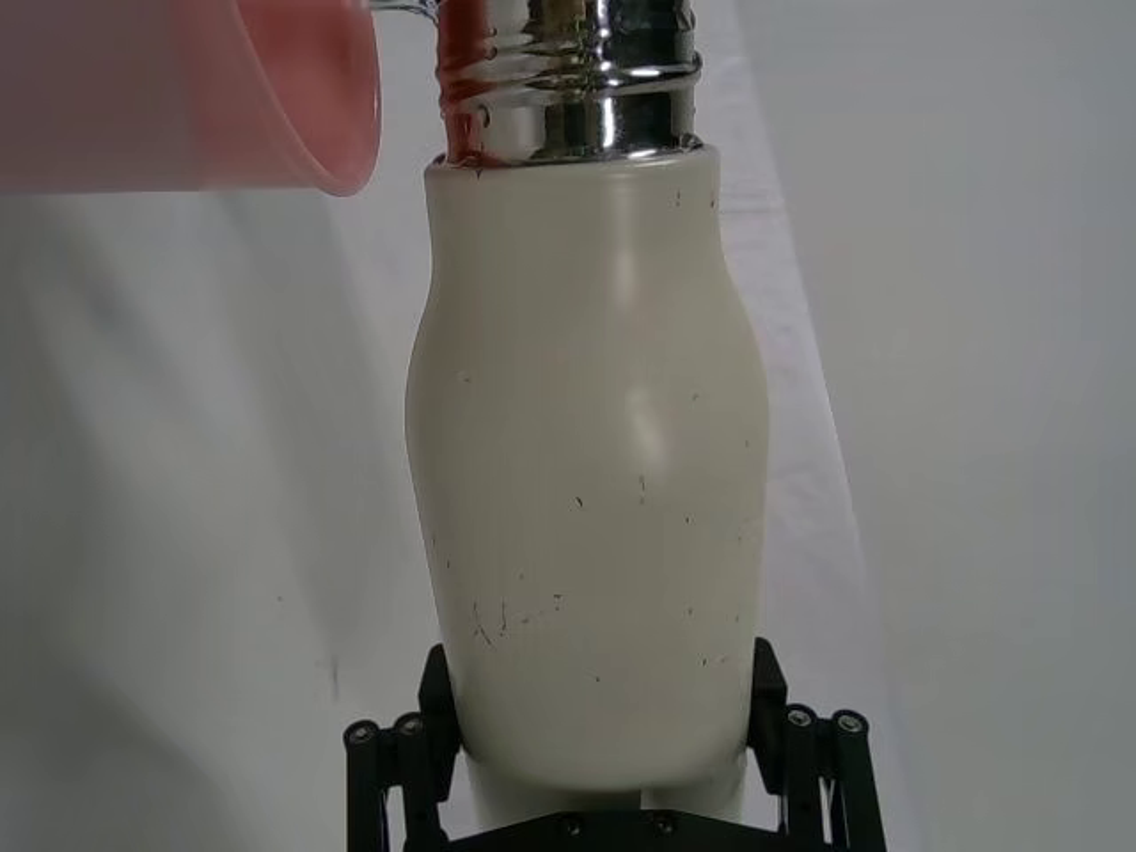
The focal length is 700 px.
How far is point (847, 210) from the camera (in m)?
0.621
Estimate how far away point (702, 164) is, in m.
0.099
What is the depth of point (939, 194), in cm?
61.1
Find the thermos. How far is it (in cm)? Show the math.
Pixel: (595, 481)
Edge pixels: (407, 396), (765, 396)
Size in the image = 765 - 407 = 358 px
Real size ≈ 5.9 cm
Distance from the camera = focal length * real size / size in the image = 700 * 5.9 / 358 = 11.5 cm
